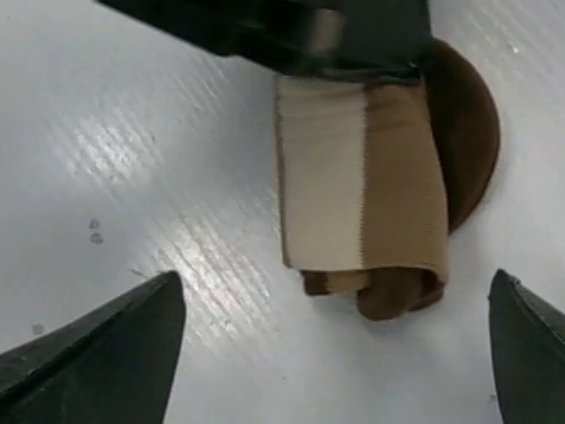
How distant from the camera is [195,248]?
238 millimetres

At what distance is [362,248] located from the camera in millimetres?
180

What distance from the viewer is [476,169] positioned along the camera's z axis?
8.24 inches

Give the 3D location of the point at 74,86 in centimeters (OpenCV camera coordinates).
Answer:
(-7.6, -4.6, 25.2)

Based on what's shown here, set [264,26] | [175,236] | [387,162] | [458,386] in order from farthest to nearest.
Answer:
[175,236]
[458,386]
[387,162]
[264,26]

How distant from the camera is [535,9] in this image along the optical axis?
22.1cm

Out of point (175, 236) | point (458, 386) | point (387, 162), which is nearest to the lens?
point (387, 162)

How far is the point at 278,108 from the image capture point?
194 mm

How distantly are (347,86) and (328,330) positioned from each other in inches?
3.41

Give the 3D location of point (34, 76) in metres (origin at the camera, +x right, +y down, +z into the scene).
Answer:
(-0.091, -0.050, 0.256)

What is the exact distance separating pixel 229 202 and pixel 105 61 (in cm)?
7.1

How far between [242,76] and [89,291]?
9.5 centimetres

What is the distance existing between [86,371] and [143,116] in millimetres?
157

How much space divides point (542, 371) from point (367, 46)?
0.094 metres

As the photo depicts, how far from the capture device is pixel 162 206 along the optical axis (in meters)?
0.242

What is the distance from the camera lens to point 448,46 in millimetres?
216

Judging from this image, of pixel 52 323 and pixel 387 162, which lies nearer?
pixel 387 162

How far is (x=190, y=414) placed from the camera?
9.20 inches

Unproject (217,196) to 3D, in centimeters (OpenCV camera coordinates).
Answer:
(-2.2, -0.6, 23.8)

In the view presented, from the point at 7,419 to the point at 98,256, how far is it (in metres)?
0.169

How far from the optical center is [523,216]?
216 millimetres

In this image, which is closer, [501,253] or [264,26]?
[264,26]

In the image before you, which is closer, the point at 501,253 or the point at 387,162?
the point at 387,162
